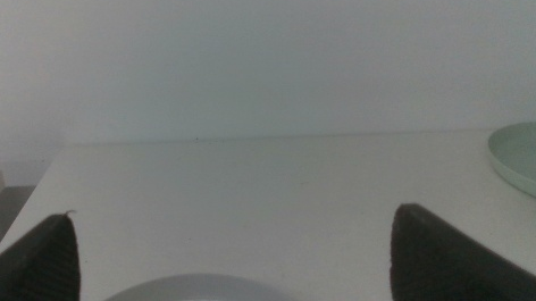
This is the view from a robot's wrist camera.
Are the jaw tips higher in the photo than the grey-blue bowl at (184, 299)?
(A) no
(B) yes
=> B
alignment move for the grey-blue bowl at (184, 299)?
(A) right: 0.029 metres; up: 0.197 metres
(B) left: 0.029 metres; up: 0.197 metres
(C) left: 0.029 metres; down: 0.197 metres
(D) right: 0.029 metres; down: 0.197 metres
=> C
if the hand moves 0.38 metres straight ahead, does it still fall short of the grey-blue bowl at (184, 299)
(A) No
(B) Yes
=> A
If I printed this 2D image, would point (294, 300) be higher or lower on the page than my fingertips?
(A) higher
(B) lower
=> B
